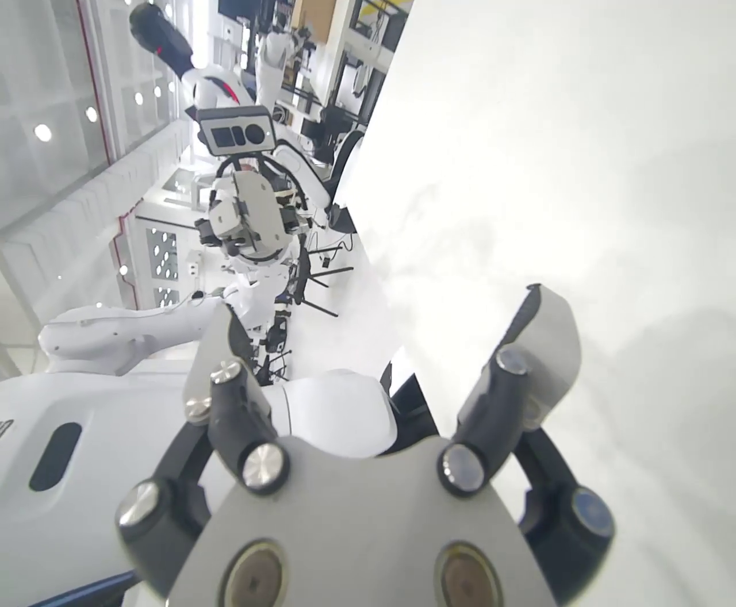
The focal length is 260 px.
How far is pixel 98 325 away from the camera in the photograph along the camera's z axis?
1.481 feet

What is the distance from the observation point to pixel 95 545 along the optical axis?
26.1 centimetres

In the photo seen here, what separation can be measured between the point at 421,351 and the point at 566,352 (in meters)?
0.25

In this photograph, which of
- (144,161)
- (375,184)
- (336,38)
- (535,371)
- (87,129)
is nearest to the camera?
(535,371)

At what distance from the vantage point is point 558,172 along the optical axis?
0.19 metres

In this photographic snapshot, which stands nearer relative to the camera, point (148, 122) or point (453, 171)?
point (453, 171)

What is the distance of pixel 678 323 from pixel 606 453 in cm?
8.2

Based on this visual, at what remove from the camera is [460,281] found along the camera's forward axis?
0.898 ft

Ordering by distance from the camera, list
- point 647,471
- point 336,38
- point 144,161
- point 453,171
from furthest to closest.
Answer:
point 144,161, point 336,38, point 453,171, point 647,471

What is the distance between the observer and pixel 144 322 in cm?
49.3

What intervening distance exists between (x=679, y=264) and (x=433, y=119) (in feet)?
1.02

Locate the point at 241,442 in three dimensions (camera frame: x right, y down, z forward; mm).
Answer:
(-36, 40, 64)

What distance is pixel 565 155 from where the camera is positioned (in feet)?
0.62

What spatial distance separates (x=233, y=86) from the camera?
1319 mm

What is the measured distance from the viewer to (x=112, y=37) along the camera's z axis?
3393mm

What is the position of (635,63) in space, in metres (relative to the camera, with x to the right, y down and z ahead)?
(0.153, -0.135, 0.156)

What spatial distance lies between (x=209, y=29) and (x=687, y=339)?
554.3 cm

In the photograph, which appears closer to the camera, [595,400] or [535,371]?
[535,371]

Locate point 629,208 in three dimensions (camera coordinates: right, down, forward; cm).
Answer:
(14.5, -4.5, 15.2)

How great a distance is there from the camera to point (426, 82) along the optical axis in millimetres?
369

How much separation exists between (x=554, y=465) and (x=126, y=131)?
628.3 centimetres

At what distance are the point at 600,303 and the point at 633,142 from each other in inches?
3.84

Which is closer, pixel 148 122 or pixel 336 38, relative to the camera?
pixel 336 38
